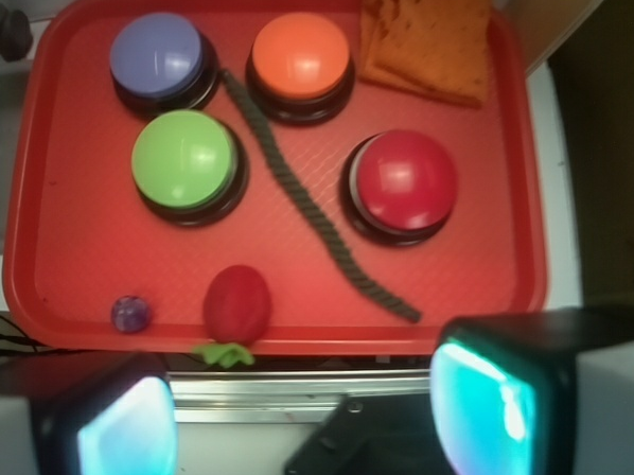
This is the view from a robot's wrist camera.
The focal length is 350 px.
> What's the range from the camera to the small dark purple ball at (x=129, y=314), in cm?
22.8 centimeters
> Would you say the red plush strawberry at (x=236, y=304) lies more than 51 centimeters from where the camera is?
no
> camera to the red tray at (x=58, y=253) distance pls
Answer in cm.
25.3 centimeters
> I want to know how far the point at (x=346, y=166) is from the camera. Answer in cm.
26.3 centimeters
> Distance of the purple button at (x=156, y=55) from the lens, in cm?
25.3 centimeters
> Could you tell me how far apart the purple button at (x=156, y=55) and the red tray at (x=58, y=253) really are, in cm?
16.8 centimeters
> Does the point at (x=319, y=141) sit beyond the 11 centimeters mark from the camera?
yes
